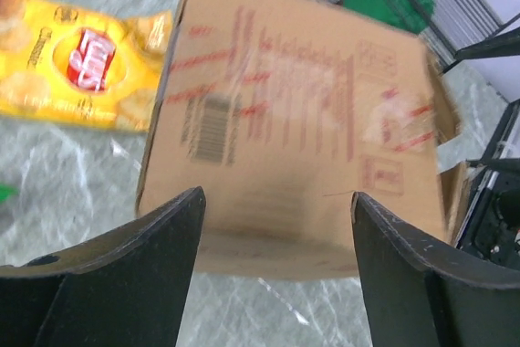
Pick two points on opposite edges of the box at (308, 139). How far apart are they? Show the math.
True size ≈ 17.9 cm
Endpoints: (156, 105), (436, 169)
Size in the image = √((436 - 156)² + (169 - 105)²) = 287 px
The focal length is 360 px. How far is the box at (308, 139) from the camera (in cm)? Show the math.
Depth = focal length · true size / size in the image = 360 · 17.9 / 287 = 22.5 cm
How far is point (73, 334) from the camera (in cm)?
6.4
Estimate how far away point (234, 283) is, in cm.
41.9
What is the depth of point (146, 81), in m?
0.435
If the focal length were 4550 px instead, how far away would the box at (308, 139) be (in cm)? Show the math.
Depth = focal length · true size / size in the image = 4550 · 17.9 / 287 = 283.8 cm
